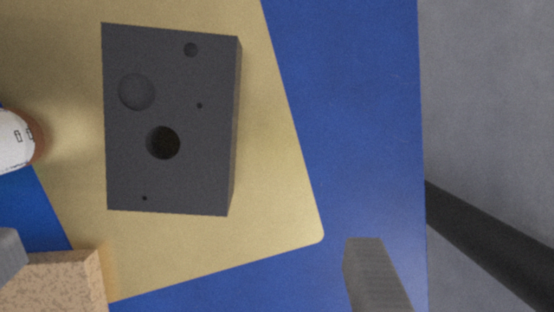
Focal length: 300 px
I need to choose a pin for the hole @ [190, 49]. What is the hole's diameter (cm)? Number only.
1.2
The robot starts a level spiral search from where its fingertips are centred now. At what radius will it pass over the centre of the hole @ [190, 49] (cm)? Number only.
8.3
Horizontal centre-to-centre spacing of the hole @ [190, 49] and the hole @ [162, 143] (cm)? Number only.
8.0
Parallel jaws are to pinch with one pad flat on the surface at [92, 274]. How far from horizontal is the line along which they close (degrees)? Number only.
1
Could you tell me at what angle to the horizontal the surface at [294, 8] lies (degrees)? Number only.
0
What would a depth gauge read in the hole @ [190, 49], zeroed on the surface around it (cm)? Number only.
0.7
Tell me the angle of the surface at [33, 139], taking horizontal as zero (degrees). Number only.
89
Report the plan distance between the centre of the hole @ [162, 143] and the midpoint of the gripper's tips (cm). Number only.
6.0
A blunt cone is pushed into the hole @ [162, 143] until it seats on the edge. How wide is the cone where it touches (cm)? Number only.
2.9
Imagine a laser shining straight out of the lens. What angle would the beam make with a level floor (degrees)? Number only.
77
